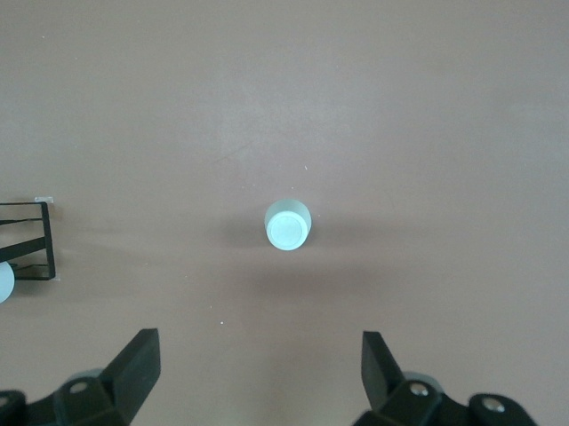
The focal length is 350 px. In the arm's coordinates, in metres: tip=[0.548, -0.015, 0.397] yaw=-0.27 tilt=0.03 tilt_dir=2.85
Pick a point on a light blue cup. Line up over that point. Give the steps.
Light blue cup: pixel (287, 217)
Where the gripper would land: (282, 231)
Gap right in the image ~ 0.007 m
Gap up in the image ~ 0.019 m
Image right, in the arm's axes = (cos(yaw), sin(yaw)) = (cos(-0.27), sin(-0.27)) = (0.964, -0.267)
Image up, in the arm's axes = (-sin(yaw), cos(yaw)) = (0.267, 0.964)
Move = gap right * image right + gap up * image up = 0.007 * (0.964, -0.267) + 0.019 * (0.267, 0.964) = (0.012, 0.016) m
Target = tip + move = (0.548, -0.015) + (0.012, 0.016) = (0.560, 0.001) m
Distance to move = sqrt(0.012**2 + 0.016**2) = 0.02000 m
Lined up before moving (within 0.02 m)? 0.02000 >= 0.02, so no
